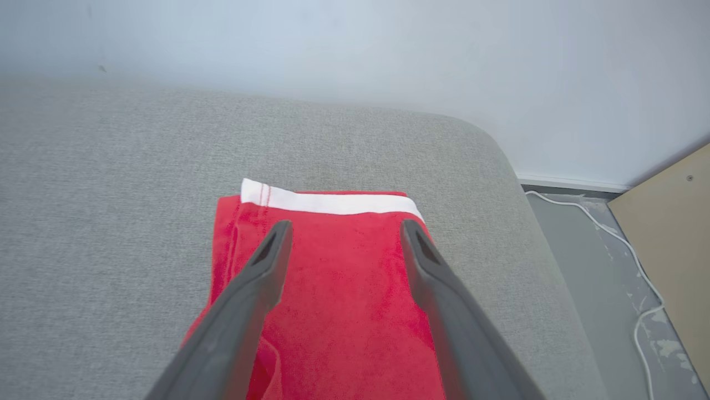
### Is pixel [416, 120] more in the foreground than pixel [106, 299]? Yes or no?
No

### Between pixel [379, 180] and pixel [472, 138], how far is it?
16.7cm

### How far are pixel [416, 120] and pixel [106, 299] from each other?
34.3cm

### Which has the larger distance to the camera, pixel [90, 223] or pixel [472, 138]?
Pixel [472, 138]

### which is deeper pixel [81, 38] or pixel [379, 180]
Pixel [81, 38]

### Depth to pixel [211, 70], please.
42.0cm

